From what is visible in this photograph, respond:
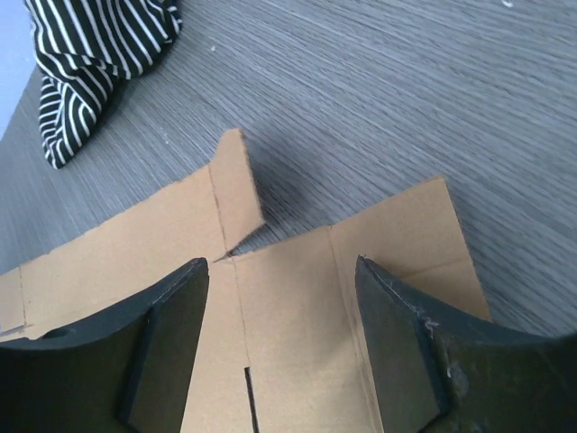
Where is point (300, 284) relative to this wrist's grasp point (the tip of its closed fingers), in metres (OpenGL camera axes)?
(0.011, -0.014, -0.029)

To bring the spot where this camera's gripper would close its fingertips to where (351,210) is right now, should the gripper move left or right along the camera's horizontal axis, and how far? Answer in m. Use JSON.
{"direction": "right", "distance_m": 0.034}

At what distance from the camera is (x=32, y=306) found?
32.9 centimetres

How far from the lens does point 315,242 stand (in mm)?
178

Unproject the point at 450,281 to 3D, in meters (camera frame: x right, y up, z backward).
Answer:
(0.067, -0.025, -0.141)

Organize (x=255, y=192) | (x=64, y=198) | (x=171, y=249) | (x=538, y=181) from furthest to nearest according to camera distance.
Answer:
(x=64, y=198) → (x=171, y=249) → (x=255, y=192) → (x=538, y=181)

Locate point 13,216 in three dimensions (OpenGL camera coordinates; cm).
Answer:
(-29.6, 0.5, -38.3)

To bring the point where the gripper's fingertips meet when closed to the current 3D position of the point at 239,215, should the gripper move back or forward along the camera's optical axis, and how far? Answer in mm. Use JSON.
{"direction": "forward", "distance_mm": 47}

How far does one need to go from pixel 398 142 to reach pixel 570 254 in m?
0.08

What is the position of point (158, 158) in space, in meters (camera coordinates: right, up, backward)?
(-0.091, 0.045, -0.256)

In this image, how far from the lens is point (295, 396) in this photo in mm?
171

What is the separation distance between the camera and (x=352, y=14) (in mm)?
185

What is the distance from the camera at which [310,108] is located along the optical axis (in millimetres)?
191

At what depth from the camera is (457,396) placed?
0.06 metres

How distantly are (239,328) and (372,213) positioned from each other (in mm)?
96

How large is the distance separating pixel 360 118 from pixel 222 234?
0.10 meters

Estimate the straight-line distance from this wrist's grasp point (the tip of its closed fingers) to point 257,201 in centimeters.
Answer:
4.4

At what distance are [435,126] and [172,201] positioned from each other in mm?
169

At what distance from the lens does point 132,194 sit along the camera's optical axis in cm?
26.7

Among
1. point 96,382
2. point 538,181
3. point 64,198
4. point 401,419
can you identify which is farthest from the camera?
point 64,198

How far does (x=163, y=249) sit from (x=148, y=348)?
0.16 meters

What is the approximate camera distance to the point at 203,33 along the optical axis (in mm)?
249

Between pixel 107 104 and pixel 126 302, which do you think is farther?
pixel 107 104

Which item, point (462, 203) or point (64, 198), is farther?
point (64, 198)

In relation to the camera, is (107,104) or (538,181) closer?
(538,181)

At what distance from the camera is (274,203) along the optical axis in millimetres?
194

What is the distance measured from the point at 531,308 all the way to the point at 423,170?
0.219 ft
